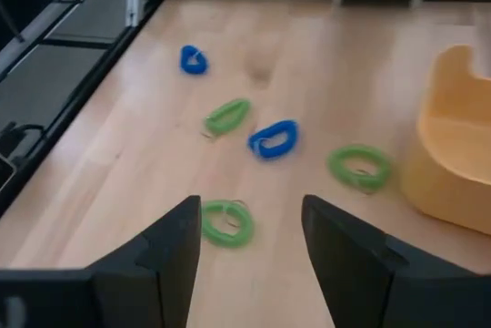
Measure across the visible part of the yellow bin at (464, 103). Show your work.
Physical size ≈ 15.0 cm
Edges: (456, 46), (456, 223)
Size in the image = 223 - 46 = 177 px
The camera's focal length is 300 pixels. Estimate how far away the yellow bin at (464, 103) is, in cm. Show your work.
Depth = focal length × physical size / size in the image = 300 × 15.0 / 177 = 25.4 cm
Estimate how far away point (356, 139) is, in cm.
30.9
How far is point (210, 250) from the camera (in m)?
0.265
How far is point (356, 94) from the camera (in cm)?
34.3
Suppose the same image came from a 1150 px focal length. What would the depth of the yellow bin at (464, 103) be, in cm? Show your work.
Depth = focal length × physical size / size in the image = 1150 × 15.0 / 177 = 97.5 cm
